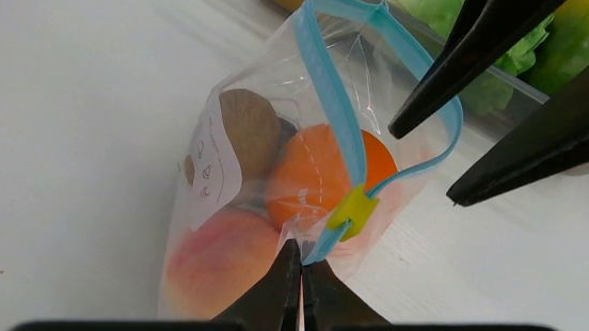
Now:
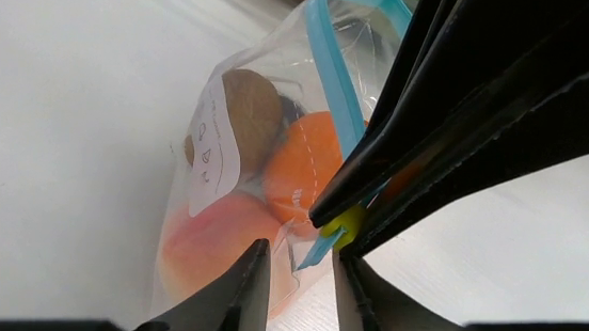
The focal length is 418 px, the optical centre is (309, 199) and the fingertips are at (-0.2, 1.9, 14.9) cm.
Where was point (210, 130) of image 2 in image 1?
[209, 147]
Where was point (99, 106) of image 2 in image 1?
[105, 122]
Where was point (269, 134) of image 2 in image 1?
[268, 148]
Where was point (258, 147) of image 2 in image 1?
[259, 161]
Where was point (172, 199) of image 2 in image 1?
[172, 218]
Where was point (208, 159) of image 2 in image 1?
[209, 175]
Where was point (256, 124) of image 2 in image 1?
[255, 140]
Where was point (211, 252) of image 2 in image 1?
[217, 266]
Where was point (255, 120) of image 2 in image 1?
[253, 135]
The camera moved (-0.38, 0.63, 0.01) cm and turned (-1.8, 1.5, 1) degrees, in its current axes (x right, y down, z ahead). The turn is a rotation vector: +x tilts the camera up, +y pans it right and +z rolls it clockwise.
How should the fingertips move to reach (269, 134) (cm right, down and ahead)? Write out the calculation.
Same point in image 1: (268, 148)
Lens distortion: too large to triangulate
Depth ≈ 19.9 cm
Right of the camera = (x - centre x) × depth / focal length = (269 - 309) × 19.9 / 418 = -1.9 cm
Down from the camera = (y - centre y) × depth / focal length = (134 - 199) × 19.9 / 418 = -3.1 cm
From the fingertips = (right, down, depth) - fingertips = (-1.9, -3.1, 19.9) - (-0.2, 1.9, 14.9) = (-1.7, -5.0, 5.0) cm
Is that point where the fingertips would close? no
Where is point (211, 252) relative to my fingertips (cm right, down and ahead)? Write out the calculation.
Same point in image 1: (217, 266)
Lens distortion: small
Corrected for the turn = (217, 266) rotated by (1.8, -1.5, -1) degrees = (207, 255)
Shift in x = 207 - 211 = -4 px, too small to triangulate
Depth ≈ 20.6 cm
Right of the camera = (x - centre x) × depth / focal length = (211 - 309) × 20.6 / 418 = -4.8 cm
Down from the camera = (y - centre y) × depth / focal length = (252 - 199) × 20.6 / 418 = 2.6 cm
From the fingertips = (right, down, depth) - fingertips = (-4.8, 2.6, 20.6) - (-0.2, 1.9, 14.9) = (-4.6, 0.7, 5.7) cm
Is that point where the fingertips would close? no
